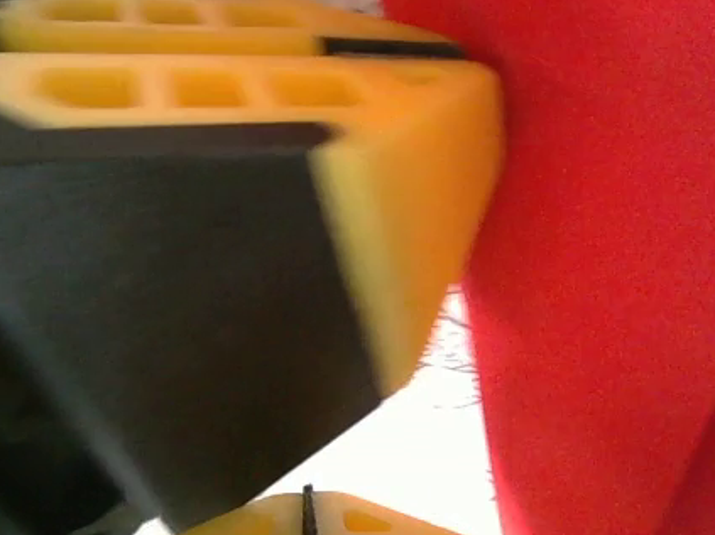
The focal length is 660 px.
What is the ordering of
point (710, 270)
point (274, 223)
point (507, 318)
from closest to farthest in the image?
point (274, 223), point (710, 270), point (507, 318)

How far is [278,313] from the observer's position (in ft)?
0.21

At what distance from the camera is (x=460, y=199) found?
3.14 inches

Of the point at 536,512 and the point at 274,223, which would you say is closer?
the point at 274,223

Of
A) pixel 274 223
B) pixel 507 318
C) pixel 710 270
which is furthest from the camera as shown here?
pixel 507 318

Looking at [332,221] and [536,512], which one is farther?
[536,512]

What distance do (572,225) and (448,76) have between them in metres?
0.03

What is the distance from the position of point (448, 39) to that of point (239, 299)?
0.05 metres

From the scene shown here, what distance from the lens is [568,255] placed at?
0.303 feet

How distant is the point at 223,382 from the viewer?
0.223 ft

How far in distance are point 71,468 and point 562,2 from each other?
85mm

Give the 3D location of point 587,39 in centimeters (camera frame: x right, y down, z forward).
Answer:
(2.8, -2.8, 8.3)

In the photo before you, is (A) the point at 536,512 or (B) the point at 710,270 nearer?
(B) the point at 710,270

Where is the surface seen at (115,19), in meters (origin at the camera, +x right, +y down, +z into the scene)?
(-0.032, -0.033, 0.085)

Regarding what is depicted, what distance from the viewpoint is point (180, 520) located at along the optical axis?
0.255ft

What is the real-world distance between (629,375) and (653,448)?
0.40 inches

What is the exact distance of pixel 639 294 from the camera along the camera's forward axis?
0.09 meters

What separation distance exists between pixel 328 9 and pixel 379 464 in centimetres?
8.4

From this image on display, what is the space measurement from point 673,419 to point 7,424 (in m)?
0.08

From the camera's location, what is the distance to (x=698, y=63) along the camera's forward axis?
0.08 meters

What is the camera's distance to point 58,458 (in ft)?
0.26

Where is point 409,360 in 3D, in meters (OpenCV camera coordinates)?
(0.006, 0.011, 0.078)

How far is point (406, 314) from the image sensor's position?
0.07 metres
